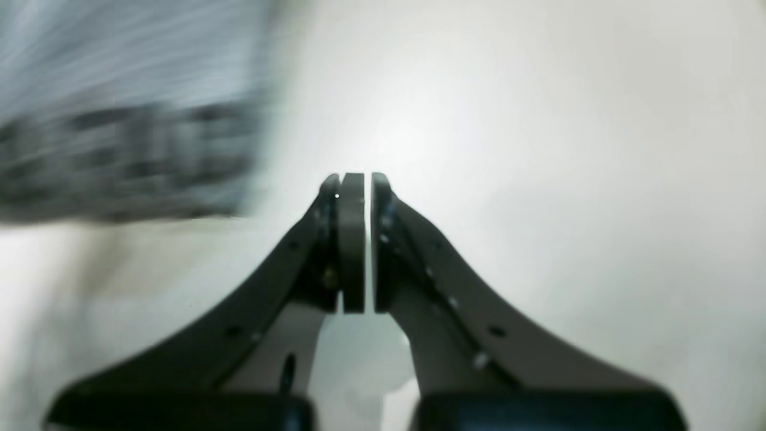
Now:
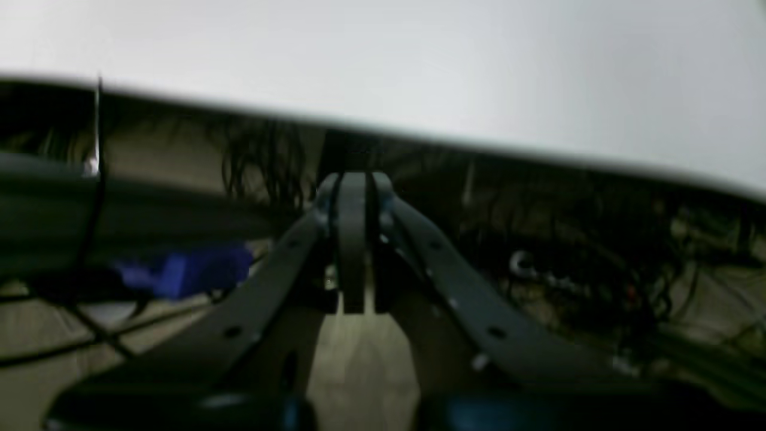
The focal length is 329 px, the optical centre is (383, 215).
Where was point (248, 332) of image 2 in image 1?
on the gripper
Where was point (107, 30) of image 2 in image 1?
out of view
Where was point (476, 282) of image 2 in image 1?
on the gripper
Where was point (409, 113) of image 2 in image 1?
out of view
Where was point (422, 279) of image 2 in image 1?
on the gripper
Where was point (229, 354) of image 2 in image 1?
on the gripper
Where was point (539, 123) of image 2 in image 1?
out of view
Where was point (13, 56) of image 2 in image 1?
out of view
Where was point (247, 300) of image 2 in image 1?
on the gripper
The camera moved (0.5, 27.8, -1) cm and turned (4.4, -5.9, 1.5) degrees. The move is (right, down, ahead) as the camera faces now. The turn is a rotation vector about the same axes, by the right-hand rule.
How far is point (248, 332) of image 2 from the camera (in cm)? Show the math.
In image 1: it moves with the camera, so can't triangulate
Depth by eye: about 5.7 cm
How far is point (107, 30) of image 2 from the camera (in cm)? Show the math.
In image 1: out of view, so can't triangulate
Depth by eye: about 18.7 cm
